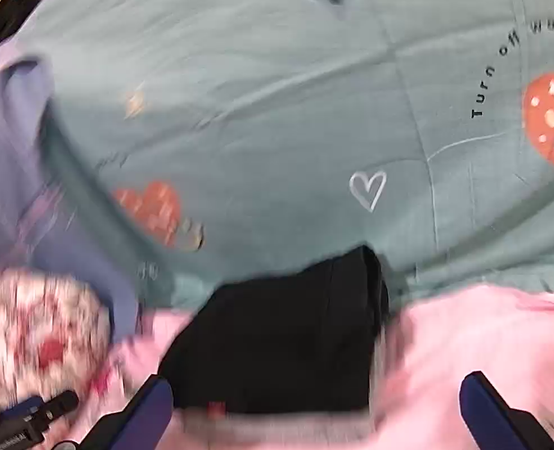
Say the depth of the point at column 358, row 382. I need it in inches.
The distance from the camera to the point at column 358, row 382 comes out to 12 inches.
Is the point at column 436, row 377 more than 6 inches from where the picture was taken? (yes/no)
Yes.
When you look at this picture and think about how far things are from the camera, which would you say is nearer, the point at column 186, row 153 or the point at column 163, row 41?
Of the point at column 186, row 153 and the point at column 163, row 41, the camera is closer to the point at column 163, row 41.
Now find how far the point at column 75, row 187 is from the point at column 163, row 41. I need it in inches.
Between the point at column 163, row 41 and the point at column 75, row 187, the distance is 13 inches.
